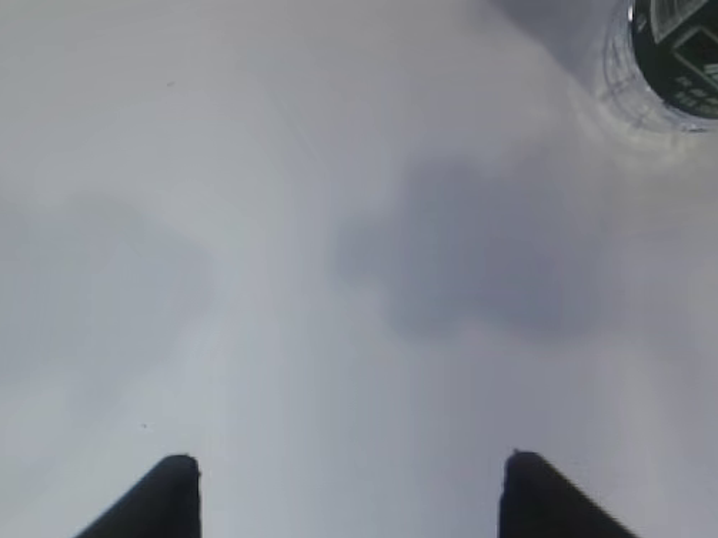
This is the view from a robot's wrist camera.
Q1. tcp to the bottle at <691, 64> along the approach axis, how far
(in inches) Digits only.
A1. 5.0

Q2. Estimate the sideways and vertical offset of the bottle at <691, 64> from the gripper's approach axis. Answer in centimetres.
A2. 10.3 right, then 6.8 up

